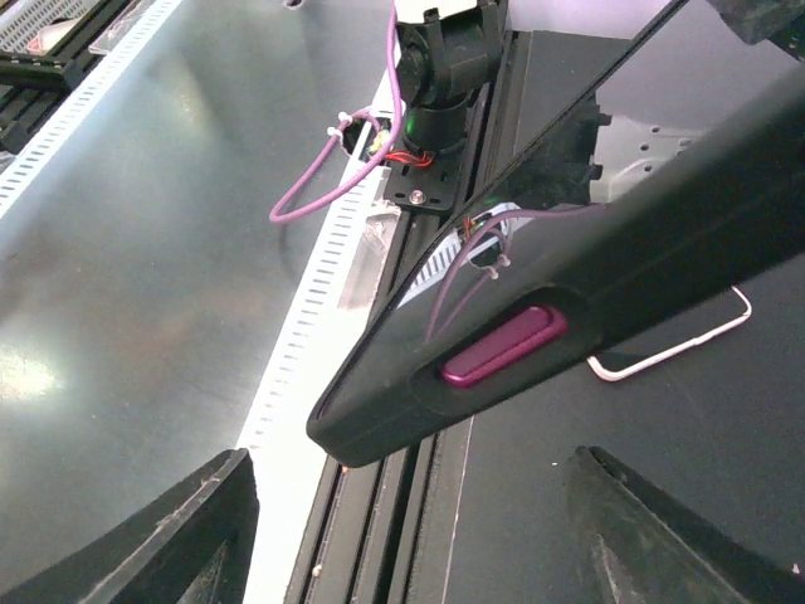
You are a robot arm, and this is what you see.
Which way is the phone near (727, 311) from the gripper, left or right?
right
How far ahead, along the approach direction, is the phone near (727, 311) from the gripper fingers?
~30.4 centimetres
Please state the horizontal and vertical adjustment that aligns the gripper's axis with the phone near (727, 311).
right: 27.3 centimetres, then down: 11.6 centimetres
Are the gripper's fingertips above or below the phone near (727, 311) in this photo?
below
